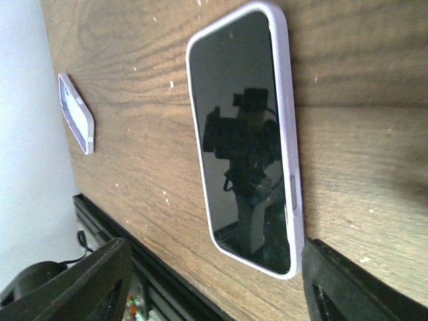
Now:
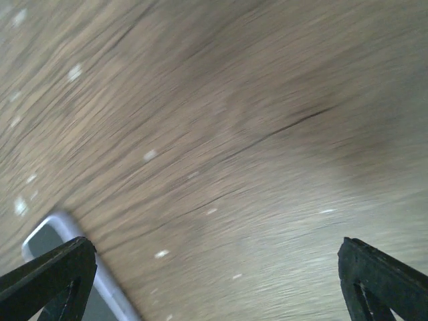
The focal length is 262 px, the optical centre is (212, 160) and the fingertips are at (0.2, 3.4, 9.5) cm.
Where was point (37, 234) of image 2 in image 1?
[216, 33]
